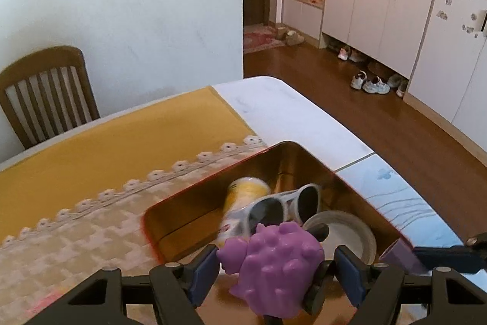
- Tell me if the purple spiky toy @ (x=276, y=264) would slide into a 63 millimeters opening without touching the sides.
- Yes
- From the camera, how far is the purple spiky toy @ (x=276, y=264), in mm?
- It's about 128 millimeters away.
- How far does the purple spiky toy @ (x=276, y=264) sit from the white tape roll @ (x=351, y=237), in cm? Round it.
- About 16 centimeters.
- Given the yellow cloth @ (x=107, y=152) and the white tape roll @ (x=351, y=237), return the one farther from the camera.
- That would be the yellow cloth.
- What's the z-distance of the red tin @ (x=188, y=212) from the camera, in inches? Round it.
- Estimated at 11 inches.
